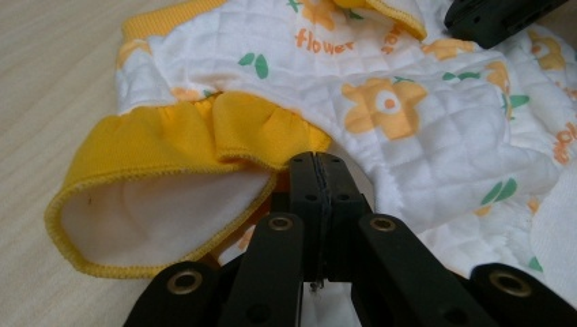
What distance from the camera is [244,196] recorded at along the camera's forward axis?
0.09m

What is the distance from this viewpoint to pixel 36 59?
0.423ft

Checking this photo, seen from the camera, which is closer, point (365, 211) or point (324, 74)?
point (365, 211)

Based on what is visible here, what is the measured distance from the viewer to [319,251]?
0.08m

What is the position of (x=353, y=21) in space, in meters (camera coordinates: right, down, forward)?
(0.028, -0.063, 0.130)

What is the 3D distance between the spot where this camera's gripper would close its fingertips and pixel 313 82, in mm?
40

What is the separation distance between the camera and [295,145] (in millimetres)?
99

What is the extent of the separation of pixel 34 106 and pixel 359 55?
0.14 metres

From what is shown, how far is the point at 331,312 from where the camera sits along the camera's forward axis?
0.08 m

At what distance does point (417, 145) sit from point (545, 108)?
0.06 meters

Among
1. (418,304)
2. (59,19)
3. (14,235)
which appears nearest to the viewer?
(418,304)

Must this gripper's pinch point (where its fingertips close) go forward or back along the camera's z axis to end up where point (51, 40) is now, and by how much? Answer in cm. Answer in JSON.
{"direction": "forward", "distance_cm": 2.0}

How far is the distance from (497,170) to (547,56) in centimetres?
9.9

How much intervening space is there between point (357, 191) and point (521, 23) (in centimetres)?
11.9

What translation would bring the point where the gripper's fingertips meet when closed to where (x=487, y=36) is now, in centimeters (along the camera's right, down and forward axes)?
(7.6, -6.3, 1.3)

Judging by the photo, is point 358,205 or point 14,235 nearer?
point 358,205

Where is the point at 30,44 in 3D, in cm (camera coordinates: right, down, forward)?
(-11.6, -5.4, 13.2)

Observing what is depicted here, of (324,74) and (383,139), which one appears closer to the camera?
(383,139)

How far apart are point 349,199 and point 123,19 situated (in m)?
0.14

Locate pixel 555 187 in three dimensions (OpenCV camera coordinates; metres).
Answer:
(0.098, 0.009, 0.107)

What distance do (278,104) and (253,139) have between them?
0.067 ft

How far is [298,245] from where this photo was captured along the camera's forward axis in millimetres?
63

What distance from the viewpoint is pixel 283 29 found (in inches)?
4.81

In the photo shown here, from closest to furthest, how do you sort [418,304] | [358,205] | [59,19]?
1. [418,304]
2. [358,205]
3. [59,19]

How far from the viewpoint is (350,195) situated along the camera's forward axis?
0.08m

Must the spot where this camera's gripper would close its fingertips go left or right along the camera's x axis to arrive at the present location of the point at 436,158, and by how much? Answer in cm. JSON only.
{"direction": "right", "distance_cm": 3.4}

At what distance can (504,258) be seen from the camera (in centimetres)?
9.2
